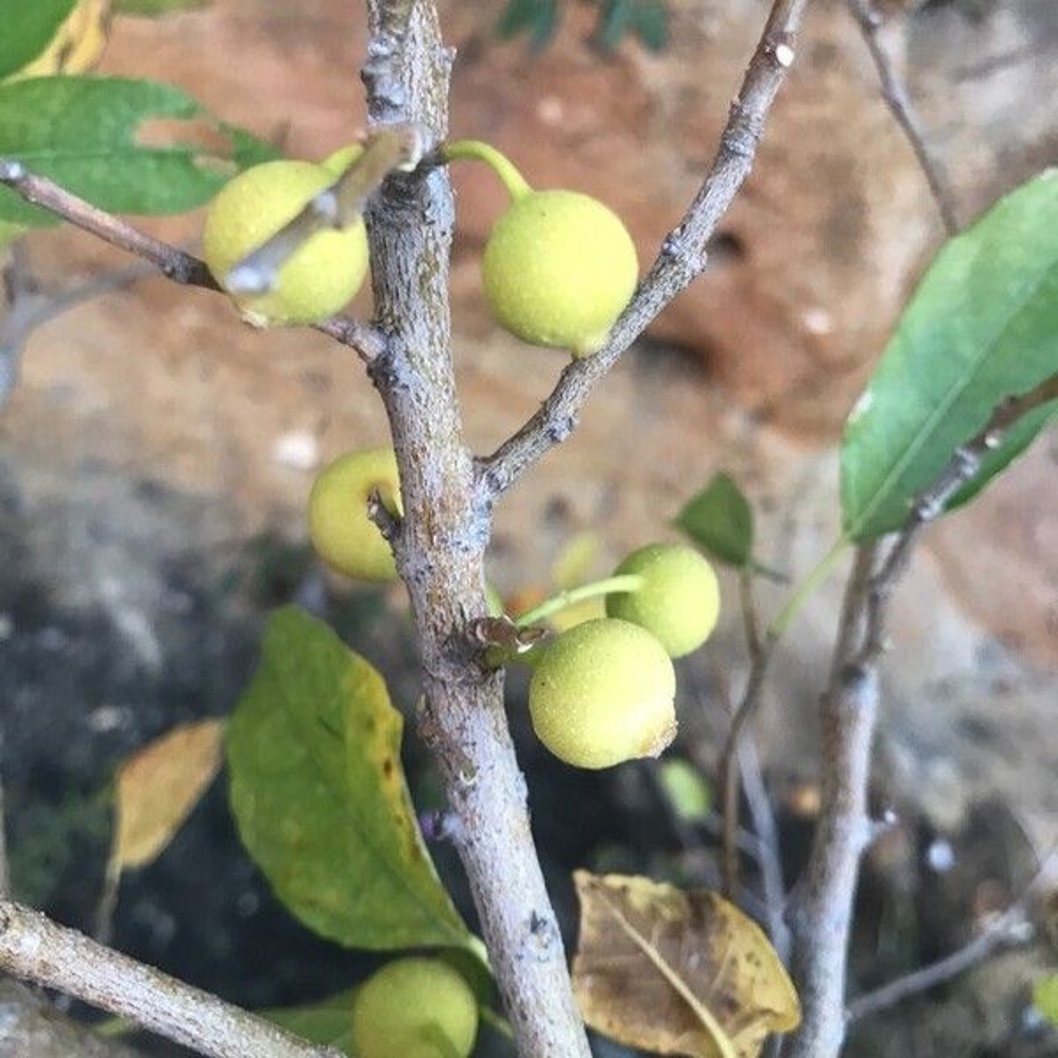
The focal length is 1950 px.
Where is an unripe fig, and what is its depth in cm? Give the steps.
Location: (552, 260)
Endpoints: (476, 140), (603, 342)
Size in the image = sqrt((603 - 476)^2 + (342 - 140)^2) = 239 px
Actual size: about 1.9 cm
Distance = focal length * actual size / size in the image = 1950 * 1.9 / 239 = 15.5 cm
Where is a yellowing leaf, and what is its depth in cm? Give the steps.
Location: (163, 790)
Endpoints: (113, 866), (208, 720)
Size in the image = sqrt((208 - 113)^2 + (866 - 720)^2) = 174 px
Actual size: about 2.3 cm
Distance = focal length * actual size / size in the image = 1950 * 2.3 / 174 = 25.8 cm
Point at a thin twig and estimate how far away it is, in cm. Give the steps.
Location: (737, 729)
Endpoints: (727, 894), (752, 570)
Size in the image = sqrt((752 - 727)^2 + (894 - 570)^2) = 325 px
Actual size: about 3.7 cm
Distance = focal length * actual size / size in the image = 1950 * 3.7 / 325 = 22.2 cm
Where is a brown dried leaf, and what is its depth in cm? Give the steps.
Location: (678, 970)
Endpoints: (581, 921), (794, 1027)
Size in the image = sqrt((794 - 581)^2 + (1027 - 921)^2) = 238 px
Actual size: about 2.5 cm
Distance = focal length * actual size / size in the image = 1950 * 2.5 / 238 = 20.5 cm
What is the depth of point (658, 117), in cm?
32.9
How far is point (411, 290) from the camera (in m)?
0.155
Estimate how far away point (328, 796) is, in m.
0.214
